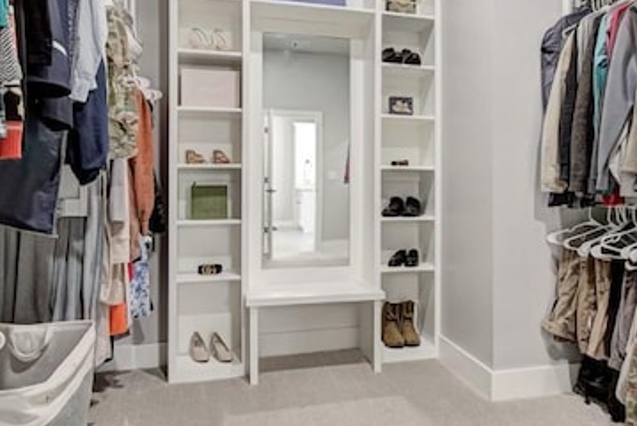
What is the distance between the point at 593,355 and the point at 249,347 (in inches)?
66.6

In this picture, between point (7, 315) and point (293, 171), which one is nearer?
point (7, 315)

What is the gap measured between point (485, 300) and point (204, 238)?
1.61 meters

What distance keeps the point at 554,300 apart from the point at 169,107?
86.8 inches

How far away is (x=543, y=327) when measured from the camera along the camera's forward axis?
8.50 ft

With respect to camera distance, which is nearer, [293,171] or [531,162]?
[531,162]

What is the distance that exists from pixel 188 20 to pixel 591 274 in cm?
252

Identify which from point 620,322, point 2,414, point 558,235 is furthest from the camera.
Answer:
point 558,235

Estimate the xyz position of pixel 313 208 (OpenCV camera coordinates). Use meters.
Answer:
(-0.02, -0.03, 3.33)

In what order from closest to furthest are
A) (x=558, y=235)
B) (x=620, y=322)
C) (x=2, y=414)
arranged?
(x=2, y=414)
(x=620, y=322)
(x=558, y=235)

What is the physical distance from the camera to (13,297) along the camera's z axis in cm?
230

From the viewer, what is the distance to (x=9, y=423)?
1.45 m

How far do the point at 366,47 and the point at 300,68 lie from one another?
1.37 ft

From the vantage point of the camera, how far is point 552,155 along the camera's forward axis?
2.33 metres

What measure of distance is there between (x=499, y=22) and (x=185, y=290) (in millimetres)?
2235

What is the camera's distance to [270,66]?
3.22 metres

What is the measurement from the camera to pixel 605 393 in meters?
2.37

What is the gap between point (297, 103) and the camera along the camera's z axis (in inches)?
128

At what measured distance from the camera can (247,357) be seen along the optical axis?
300 cm

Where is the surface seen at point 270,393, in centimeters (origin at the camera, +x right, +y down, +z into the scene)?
(-22, 87, 276)

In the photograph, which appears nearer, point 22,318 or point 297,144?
point 22,318

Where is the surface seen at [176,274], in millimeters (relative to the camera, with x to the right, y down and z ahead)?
(-725, 314, 2991)

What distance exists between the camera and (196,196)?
3126mm
